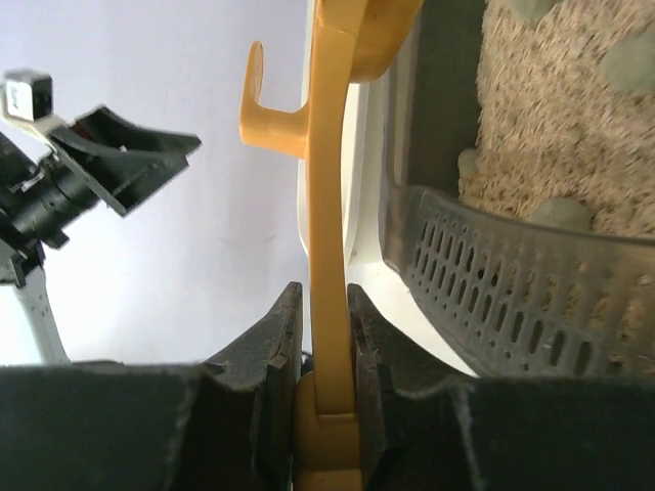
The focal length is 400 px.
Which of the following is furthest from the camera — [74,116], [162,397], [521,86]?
[74,116]

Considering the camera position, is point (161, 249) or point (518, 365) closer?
point (518, 365)

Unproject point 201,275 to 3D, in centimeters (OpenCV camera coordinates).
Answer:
(-28.5, 6.7, 87.8)

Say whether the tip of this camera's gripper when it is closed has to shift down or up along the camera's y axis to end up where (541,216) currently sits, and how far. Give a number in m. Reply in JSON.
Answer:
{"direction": "up", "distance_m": 0.031}

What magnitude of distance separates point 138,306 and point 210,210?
0.862 ft

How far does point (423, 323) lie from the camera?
1.269 ft

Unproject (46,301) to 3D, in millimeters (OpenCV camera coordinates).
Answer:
(-365, 72, 509)

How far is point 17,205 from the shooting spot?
42.5 cm

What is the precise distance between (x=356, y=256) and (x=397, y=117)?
134 mm

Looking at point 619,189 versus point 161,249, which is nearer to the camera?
point 619,189

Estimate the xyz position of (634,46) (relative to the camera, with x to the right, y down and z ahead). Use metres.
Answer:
(0.121, -0.080, 0.159)

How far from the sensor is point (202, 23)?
0.78 meters

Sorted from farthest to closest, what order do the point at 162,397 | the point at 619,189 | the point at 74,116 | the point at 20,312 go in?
1. the point at 74,116
2. the point at 20,312
3. the point at 619,189
4. the point at 162,397

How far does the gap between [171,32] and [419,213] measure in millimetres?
760

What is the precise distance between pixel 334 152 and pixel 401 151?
153 mm

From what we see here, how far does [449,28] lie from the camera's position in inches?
9.95

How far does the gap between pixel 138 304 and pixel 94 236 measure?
0.551 feet

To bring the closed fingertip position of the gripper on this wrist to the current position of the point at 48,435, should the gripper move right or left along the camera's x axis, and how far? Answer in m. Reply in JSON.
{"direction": "left", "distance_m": 0.020}

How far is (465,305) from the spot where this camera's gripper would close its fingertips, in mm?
70

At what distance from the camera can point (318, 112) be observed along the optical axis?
0.11m

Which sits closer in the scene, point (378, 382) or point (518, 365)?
point (378, 382)

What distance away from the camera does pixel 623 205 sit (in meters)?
0.16

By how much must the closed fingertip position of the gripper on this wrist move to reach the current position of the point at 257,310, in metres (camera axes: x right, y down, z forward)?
(-0.166, 0.133, 0.768)

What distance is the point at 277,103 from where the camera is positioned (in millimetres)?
841

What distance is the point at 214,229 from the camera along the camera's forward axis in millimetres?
864

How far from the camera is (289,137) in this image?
116 mm

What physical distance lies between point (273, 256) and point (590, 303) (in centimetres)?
80.9
